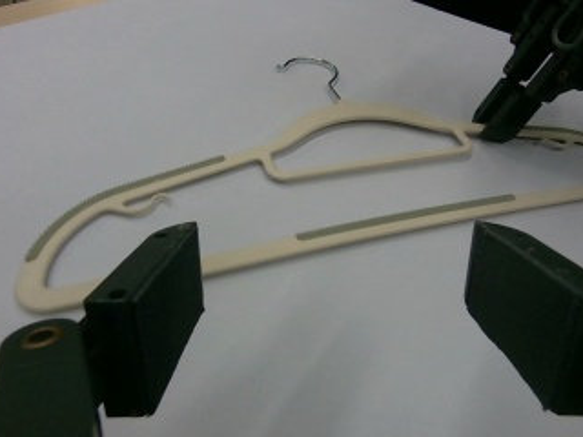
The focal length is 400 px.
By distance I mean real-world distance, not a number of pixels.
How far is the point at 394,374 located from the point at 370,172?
13.7cm

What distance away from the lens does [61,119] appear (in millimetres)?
273

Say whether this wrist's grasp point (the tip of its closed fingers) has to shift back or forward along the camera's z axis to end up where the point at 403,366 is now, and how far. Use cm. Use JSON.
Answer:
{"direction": "forward", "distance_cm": 6.5}

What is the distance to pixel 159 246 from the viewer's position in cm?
8.7

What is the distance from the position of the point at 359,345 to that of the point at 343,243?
0.06 m

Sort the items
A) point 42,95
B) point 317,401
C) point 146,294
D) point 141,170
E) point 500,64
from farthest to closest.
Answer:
point 500,64 → point 42,95 → point 141,170 → point 317,401 → point 146,294

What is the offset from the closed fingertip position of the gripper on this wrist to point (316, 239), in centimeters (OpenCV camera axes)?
(0.1, 0.4, 11.1)

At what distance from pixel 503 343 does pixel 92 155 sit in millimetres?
248

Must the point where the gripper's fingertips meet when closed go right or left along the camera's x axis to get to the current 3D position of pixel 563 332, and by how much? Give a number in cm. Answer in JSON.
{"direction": "right", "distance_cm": 3.6}

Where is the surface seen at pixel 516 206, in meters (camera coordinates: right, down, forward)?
(0.149, -0.008, 0.256)

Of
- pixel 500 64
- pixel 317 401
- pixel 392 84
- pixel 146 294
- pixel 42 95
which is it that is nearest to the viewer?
pixel 146 294

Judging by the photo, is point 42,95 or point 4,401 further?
point 42,95

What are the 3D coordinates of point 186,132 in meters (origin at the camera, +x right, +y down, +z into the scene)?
(-0.072, -0.060, 0.276)

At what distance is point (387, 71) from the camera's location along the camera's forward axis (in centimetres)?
36.2

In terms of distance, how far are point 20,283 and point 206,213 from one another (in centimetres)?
9.4

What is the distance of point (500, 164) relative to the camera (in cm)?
28.6

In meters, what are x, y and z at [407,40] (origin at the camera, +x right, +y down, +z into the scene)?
(0.122, -0.188, 0.413)

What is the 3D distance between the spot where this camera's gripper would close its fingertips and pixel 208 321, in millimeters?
97

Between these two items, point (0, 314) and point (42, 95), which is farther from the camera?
point (42, 95)

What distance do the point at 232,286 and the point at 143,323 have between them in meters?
0.13

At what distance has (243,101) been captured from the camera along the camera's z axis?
309mm

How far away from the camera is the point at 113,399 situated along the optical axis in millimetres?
72

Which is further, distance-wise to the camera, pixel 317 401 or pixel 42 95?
pixel 42 95

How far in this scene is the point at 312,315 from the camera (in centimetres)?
19.1

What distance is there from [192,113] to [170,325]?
0.24 m

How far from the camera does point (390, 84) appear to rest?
1.140ft

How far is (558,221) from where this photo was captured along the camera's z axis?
0.825 feet
